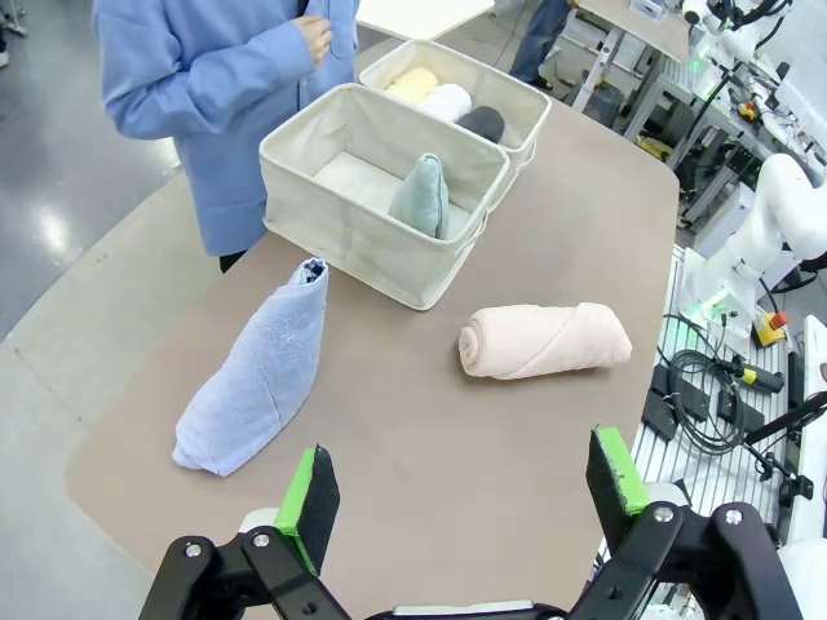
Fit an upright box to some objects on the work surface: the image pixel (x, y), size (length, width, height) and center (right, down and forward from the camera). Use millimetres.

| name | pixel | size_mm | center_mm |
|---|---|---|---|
| blue rolled towel | [268, 375] | [202, 74, 188] | [-157, 75, 426] |
| pink rolled towel | [518, 341] | [235, 78, 79] | [171, 47, 590] |

